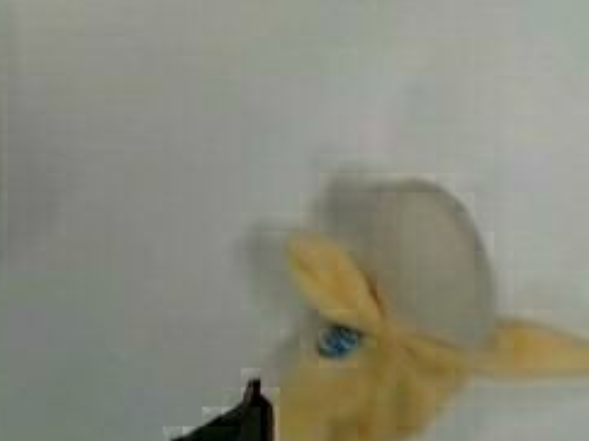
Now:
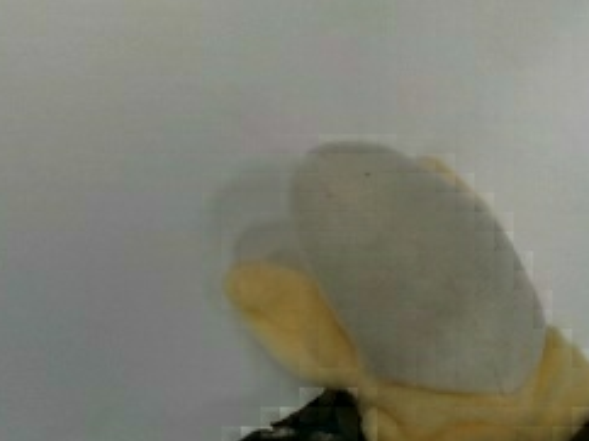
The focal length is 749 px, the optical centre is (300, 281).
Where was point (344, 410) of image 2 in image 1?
on the gripper
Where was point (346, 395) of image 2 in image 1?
moved
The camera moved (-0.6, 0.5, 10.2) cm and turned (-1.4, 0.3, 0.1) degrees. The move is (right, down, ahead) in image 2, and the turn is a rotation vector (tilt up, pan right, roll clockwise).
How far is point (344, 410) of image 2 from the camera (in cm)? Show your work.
Match in image 1: it moves with the camera, so can't triangulate
Estimated depth ≈ 14.9 cm
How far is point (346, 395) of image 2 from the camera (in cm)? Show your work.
Match in image 1: it moved, so can't triangulate
Estimated depth ≈ 17.2 cm
